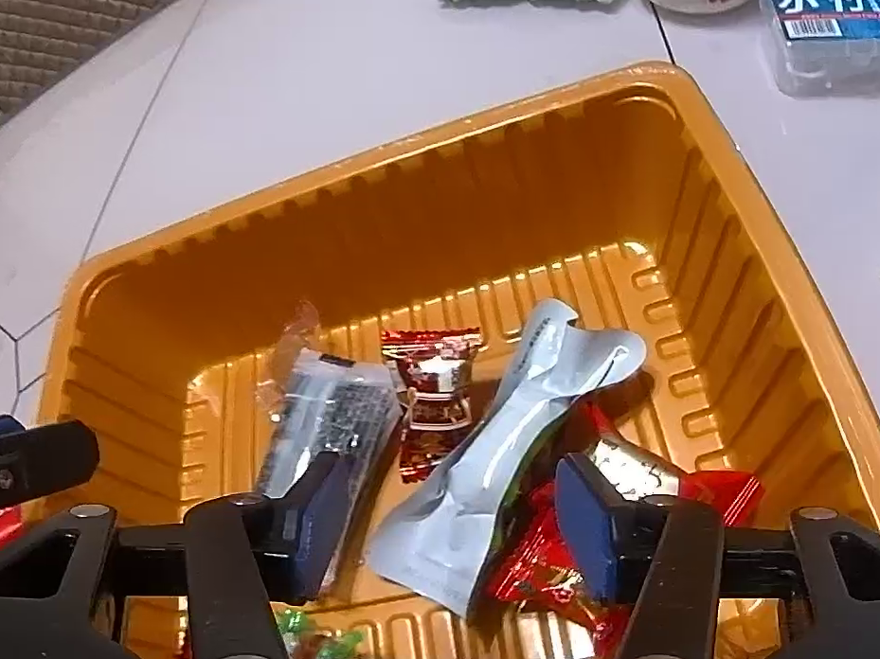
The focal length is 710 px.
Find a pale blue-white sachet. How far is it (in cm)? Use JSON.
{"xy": [511, 440], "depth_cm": 22.8}
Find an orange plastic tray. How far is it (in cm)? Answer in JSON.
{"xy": [757, 213], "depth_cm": 20.1}
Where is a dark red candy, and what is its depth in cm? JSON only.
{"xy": [435, 383], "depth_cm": 24.5}
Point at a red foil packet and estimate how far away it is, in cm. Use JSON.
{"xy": [548, 578], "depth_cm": 20.4}
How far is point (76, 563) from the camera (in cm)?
7.1
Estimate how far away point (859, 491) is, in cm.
14.9
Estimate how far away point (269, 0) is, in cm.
54.0
